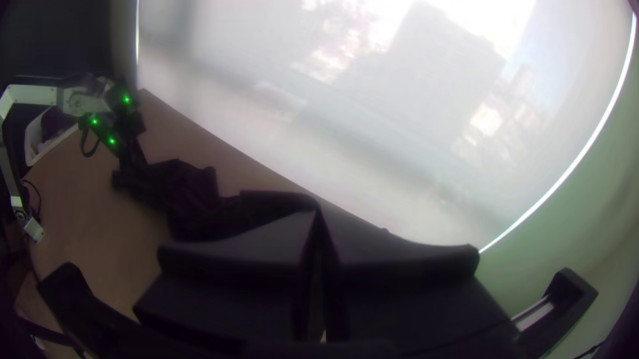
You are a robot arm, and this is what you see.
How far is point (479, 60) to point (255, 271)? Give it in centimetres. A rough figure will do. Roughly 57 cm.
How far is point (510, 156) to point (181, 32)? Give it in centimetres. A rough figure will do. Roughly 117 cm.
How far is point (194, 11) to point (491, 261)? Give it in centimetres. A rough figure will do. Roughly 148 cm.
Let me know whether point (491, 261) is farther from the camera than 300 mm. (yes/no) yes
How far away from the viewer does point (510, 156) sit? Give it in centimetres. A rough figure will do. It's roughly 46 cm from the lens.
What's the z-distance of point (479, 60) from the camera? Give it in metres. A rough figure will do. 0.40 m, roughly.
